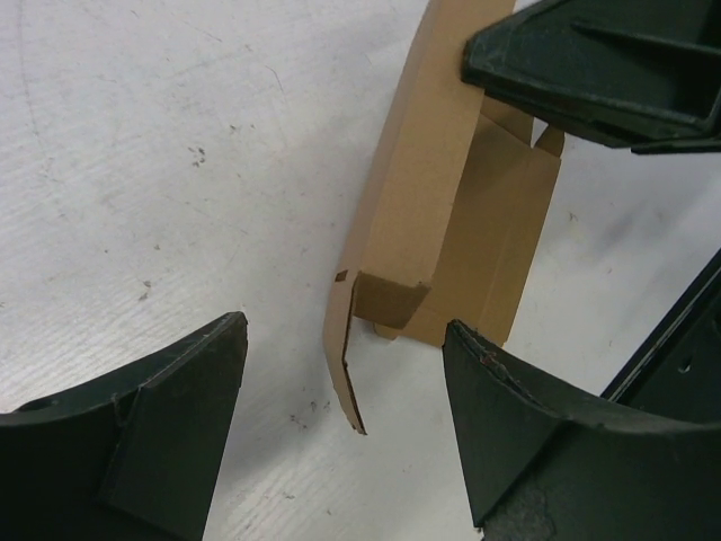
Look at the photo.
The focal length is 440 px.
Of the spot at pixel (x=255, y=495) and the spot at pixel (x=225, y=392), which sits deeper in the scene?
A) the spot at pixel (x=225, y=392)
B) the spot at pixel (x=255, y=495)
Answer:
B
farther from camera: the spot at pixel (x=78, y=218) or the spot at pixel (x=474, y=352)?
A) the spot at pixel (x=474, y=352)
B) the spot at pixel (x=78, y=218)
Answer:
B
